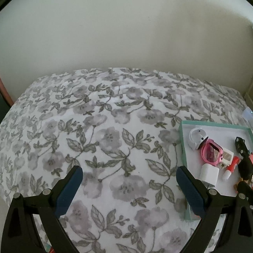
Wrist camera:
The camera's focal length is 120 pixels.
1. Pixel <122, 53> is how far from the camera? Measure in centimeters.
48.9 cm
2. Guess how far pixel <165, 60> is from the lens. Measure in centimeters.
46.8 cm
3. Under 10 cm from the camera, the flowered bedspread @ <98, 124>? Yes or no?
No
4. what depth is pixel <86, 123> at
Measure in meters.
0.327 m
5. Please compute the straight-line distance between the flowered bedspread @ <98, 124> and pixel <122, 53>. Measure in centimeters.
38.2 cm
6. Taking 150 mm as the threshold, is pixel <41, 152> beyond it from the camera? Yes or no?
Yes
